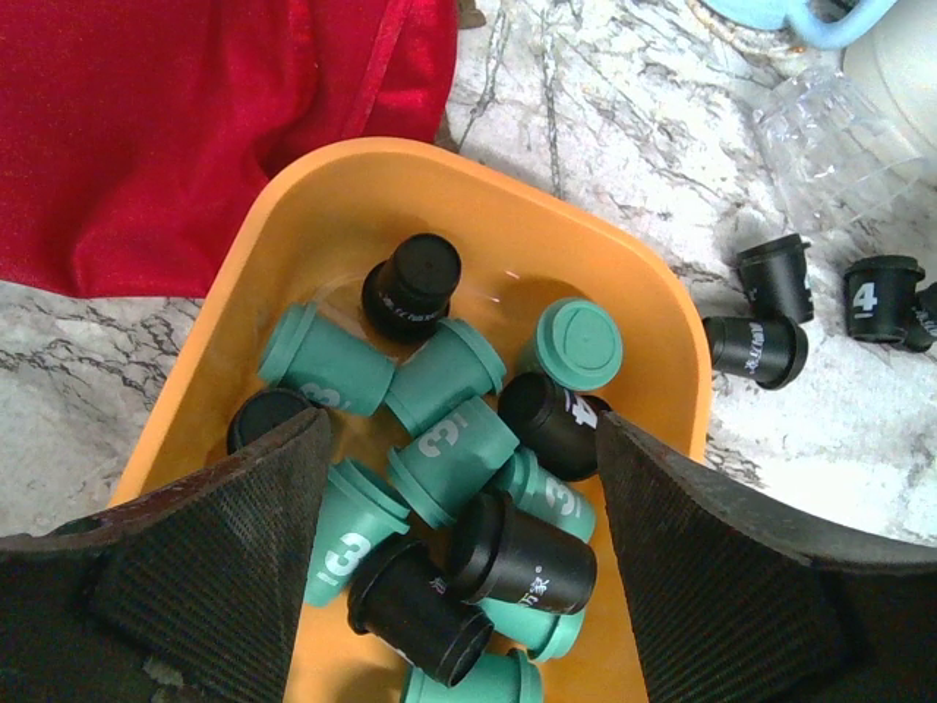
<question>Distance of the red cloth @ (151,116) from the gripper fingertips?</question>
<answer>158 mm.</answer>
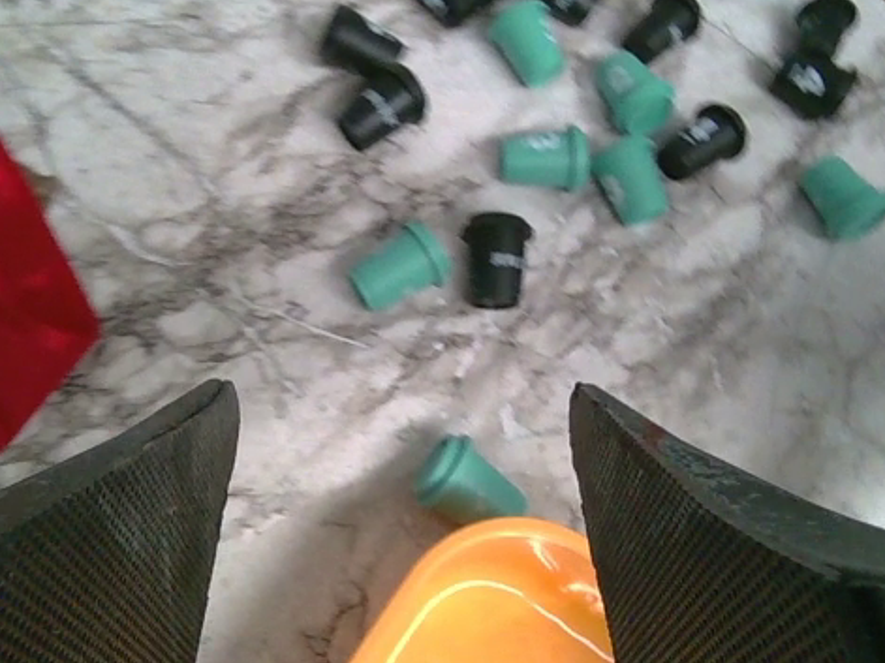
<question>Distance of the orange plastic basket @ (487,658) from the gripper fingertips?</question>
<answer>203 mm.</answer>
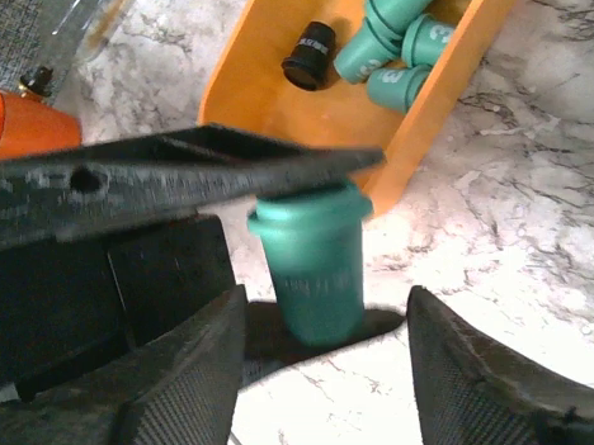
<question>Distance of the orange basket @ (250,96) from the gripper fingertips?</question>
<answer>278 mm.</answer>
